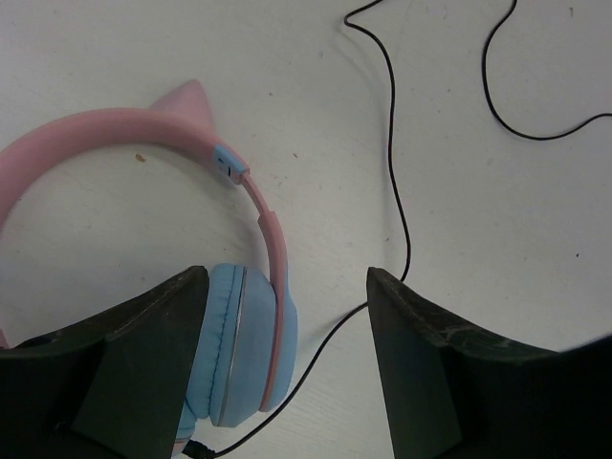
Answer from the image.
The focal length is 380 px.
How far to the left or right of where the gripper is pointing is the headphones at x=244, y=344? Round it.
left by 2 cm
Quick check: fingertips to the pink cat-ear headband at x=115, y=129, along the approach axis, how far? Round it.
11 cm
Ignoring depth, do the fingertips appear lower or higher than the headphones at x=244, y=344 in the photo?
higher
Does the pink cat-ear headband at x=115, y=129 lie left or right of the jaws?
left
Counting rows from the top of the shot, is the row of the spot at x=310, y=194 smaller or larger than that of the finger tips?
smaller
